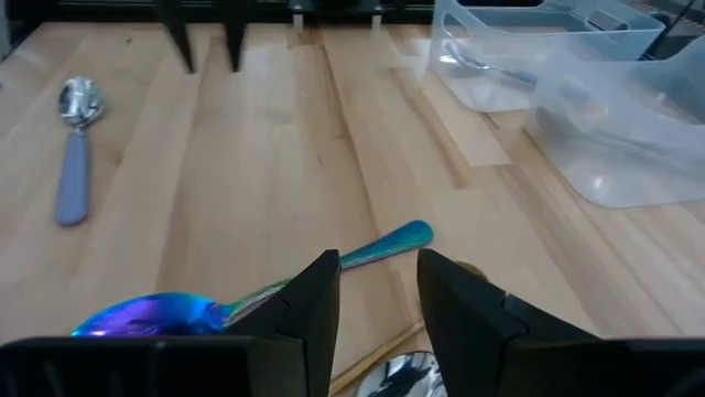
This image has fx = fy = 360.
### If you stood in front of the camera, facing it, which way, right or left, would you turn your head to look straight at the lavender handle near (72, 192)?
right

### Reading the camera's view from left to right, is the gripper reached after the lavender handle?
yes

